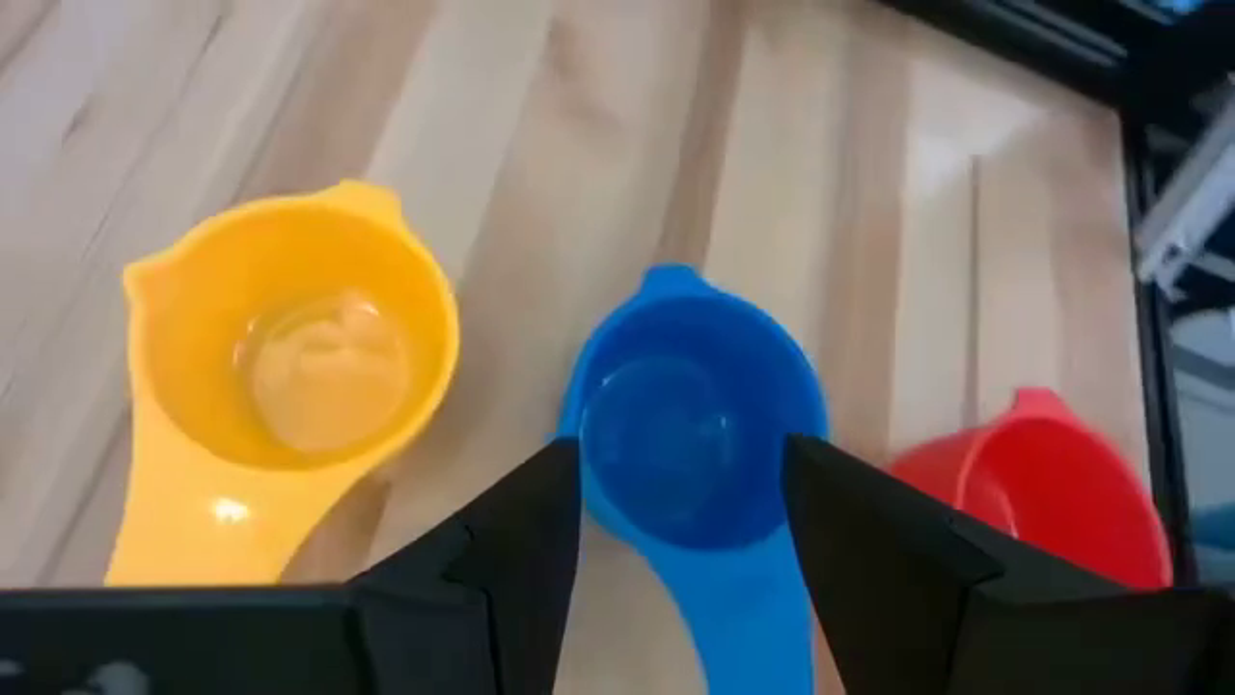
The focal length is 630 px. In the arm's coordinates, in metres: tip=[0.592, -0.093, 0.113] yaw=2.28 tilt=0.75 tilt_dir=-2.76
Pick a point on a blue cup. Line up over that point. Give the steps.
Blue cup: at (699, 425)
Spot straight below the gripper: (563, 520)
Gap right in the picture: about 0.047 m
Gap up in the picture: about 0.033 m
Picture right, in the arm's axes = (cos(yaw), sin(yaw)) = (cos(2.28), sin(2.28)) = (-0.651, 0.759)
Picture up, in the arm's axes = (-sin(yaw), cos(yaw)) = (-0.759, -0.651)
Move = gap right * picture right + gap up * picture up = 0.047 * (-0.651, 0.759) + 0.033 * (-0.759, -0.651) = (-0.056, 0.014) m
New position = tip + move = (0.592, -0.093) + (-0.056, 0.014) = (0.536, -0.079) m
Length of the move = sqrt((-0.056)^2 + 0.014^2) = 0.058 m
Lined up before moving (within 0.02 m)? 0.058 >= 0.02, so no
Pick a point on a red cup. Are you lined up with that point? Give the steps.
Red cup: at (1021, 491)
Spot straight below the gripper: (563, 520)
Gap right in the picture: about 0.169 m
Gap up in the picture: about 0.013 m
Picture right, in the arm's axes = (cos(yaw), sin(yaw)) = (cos(2.28), sin(2.28)) = (-0.651, 0.759)
Picture up, in the arm's axes = (-sin(yaw), cos(yaw)) = (-0.759, -0.651)
Move = gap right * picture right + gap up * picture up = 0.169 * (-0.651, 0.759) + 0.013 * (-0.759, -0.651) = (-0.120, 0.120) m
New position = tip + move = (0.592, -0.093) + (-0.120, 0.120) = (0.472, 0.027) m
Length of the move = sqrt((-0.120)^2 + 0.120^2) = 0.170 m
Lined up (within 0.02 m)? 0.170 >= 0.02, so no
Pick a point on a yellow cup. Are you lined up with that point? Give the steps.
Yellow cup: at (290, 377)
Spot straight below the gripper: (563, 520)
Gap right in the picture: about -0.087 m
Gap up in the picture: about 0.039 m
Picture right, in the arm's axes = (cos(yaw), sin(yaw)) = (cos(2.28), sin(2.28)) = (-0.651, 0.759)
Picture up, in the arm's axes = (-sin(yaw), cos(yaw)) = (-0.759, -0.651)
Move = gap right * picture right + gap up * picture up = -0.087 * (-0.651, 0.759) + 0.039 * (-0.759, -0.651) = (0.027, -0.091) m
New position = tip + move = (0.592, -0.093) + (0.027, -0.091) = (0.619, -0.184) m
Length of the move = sqrt(0.027^2 + (-0.091)^2) = 0.095 m
Lined up (within 0.02 m)? 0.095 >= 0.02, so no
